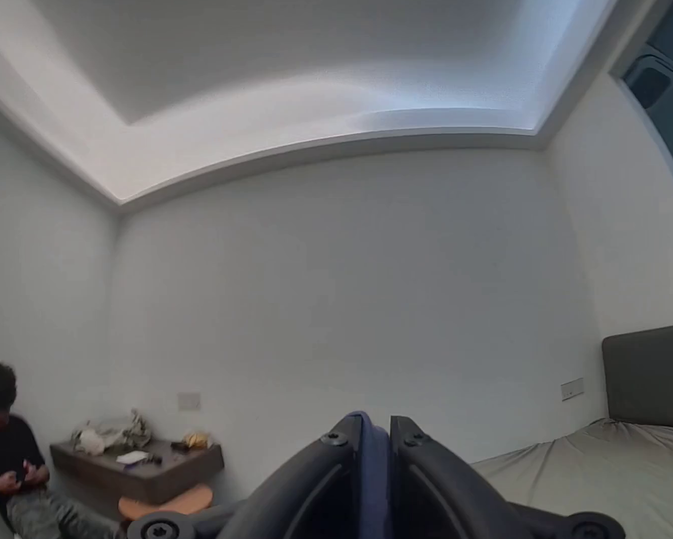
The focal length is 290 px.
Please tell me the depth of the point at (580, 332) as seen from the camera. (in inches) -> 47.4 in.
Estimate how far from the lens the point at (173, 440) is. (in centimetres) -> 136.2 cm.
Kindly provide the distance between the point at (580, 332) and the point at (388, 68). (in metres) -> 1.961 m.
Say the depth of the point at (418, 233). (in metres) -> 1.520 m.
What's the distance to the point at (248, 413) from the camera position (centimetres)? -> 136.0 cm.
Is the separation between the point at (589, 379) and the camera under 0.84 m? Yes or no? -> No.
